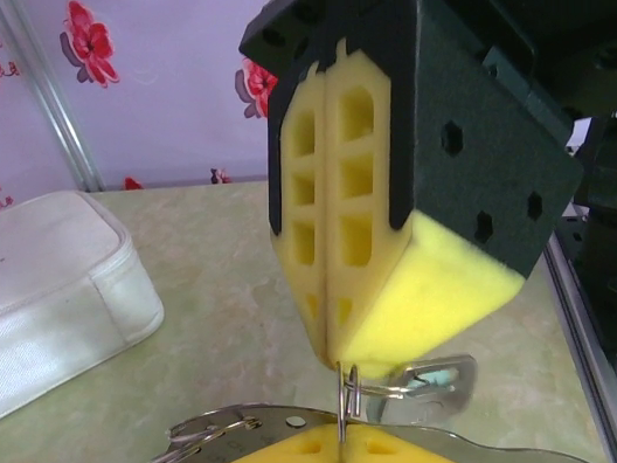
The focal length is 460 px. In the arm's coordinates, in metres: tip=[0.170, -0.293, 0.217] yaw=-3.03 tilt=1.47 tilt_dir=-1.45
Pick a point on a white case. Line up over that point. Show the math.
White case: pixel (61, 295)
Where the gripper would land: below the image
Offset right in the image: about -0.258 m
Offset up in the image: about 0.239 m
Image right, in the arm's axes = (cos(yaw), sin(yaw)) = (cos(-3.03), sin(-3.03)) = (-0.994, -0.111)
Image up, in the arm's axes = (-sin(yaw), cos(yaw)) = (0.111, -0.994)
Move = offset right * image right + offset up * image up = -0.258 * (-0.994, -0.111) + 0.239 * (0.111, -0.994) = (0.283, -0.209) m
Target = tip + move = (0.170, -0.293) + (0.283, -0.209) = (0.453, -0.502) m
Length of the move = sqrt(0.283^2 + (-0.209)^2) = 0.352 m
Lined up already (within 0.02 m)? 0.352 >= 0.02, so no
